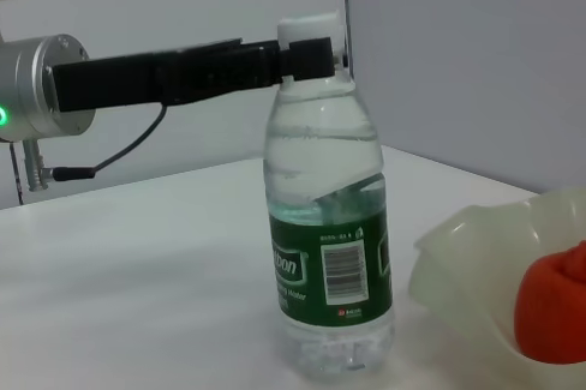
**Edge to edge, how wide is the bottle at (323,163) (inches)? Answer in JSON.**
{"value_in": 2.3}

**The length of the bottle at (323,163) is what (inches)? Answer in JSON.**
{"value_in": 5.9}

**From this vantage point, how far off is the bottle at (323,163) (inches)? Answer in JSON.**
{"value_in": 14.0}

